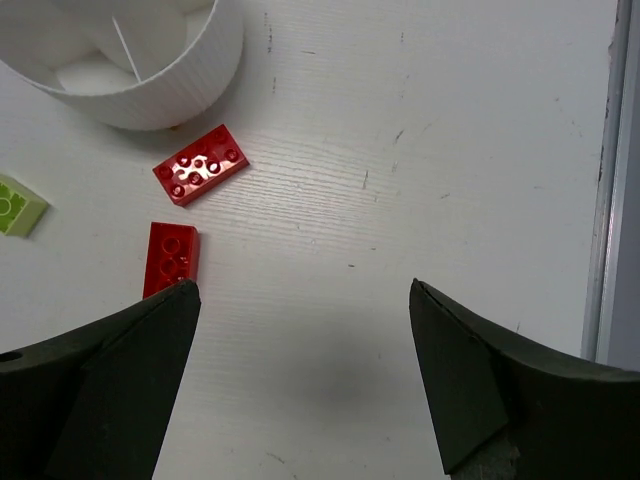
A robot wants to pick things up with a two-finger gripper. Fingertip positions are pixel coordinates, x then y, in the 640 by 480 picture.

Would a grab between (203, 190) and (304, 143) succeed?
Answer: No

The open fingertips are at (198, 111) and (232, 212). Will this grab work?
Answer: Yes

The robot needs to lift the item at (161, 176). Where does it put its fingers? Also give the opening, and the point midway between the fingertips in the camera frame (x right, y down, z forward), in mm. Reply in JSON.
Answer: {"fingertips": [[185, 139], [222, 197]], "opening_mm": 54, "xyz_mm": [-90, -60, 302]}

